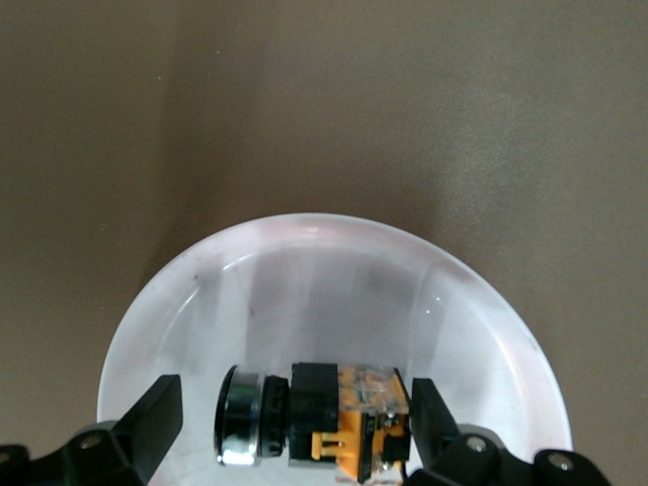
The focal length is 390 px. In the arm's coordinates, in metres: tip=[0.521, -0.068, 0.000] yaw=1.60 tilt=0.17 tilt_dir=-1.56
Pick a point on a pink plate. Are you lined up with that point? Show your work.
Pink plate: at (335, 263)
Where the gripper would land: (300, 387)
Offset right in the image ≈ 0.015 m
Offset up in the image ≈ 0.052 m
Image right, in the arm's axes = (cos(yaw), sin(yaw)) = (cos(1.60), sin(1.60)) = (-0.029, 1.000)
Image up, in the arm's axes = (-sin(yaw), cos(yaw)) = (-1.000, -0.029)
Move = offset right × image right + offset up × image up = 0.015 × (-0.029, 1.000) + 0.052 × (-1.000, -0.029) = (-0.052, 0.013) m
Target = tip + move = (0.521, -0.068) + (-0.052, 0.013) = (0.469, -0.055) m
Length of the move = √((-0.052)² + 0.013²) = 0.054 m
Lined up (within 0.02 m)? 0.054 ≥ 0.02, so no
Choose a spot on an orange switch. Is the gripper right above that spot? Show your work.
Orange switch: at (325, 419)
Where the gripper would land: (300, 387)
Offset right in the image ≈ 0.015 m
Offset up in the image ≈ 0.004 m
Image right, in the arm's axes = (cos(yaw), sin(yaw)) = (cos(1.60), sin(1.60)) = (-0.029, 1.000)
Image up, in the arm's axes = (-sin(yaw), cos(yaw)) = (-1.000, -0.029)
Move = offset right × image right + offset up × image up = 0.015 × (-0.029, 1.000) + 0.004 × (-1.000, -0.029) = (-0.004, 0.015) m
Target = tip + move = (0.521, -0.068) + (-0.004, 0.015) = (0.517, -0.053) m
Length of the move = √((-0.004)² + 0.015²) = 0.016 m
Lined up (within 0.02 m)? 0.016 < 0.02, so yes
